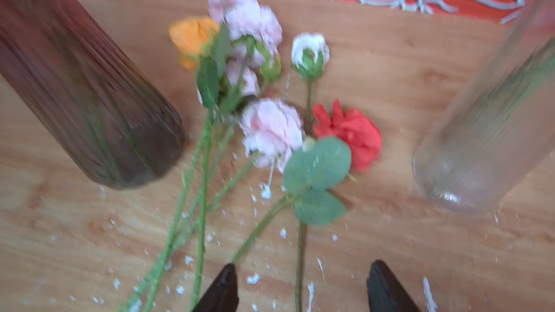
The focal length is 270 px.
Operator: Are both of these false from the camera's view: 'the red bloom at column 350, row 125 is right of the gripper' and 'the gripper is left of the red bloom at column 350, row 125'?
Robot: no
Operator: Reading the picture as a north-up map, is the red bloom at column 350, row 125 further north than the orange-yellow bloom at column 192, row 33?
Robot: no
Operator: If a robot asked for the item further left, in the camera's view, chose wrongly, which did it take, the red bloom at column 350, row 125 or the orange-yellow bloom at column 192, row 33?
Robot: the red bloom
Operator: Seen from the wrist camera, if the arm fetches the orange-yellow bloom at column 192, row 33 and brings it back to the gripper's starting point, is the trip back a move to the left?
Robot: no
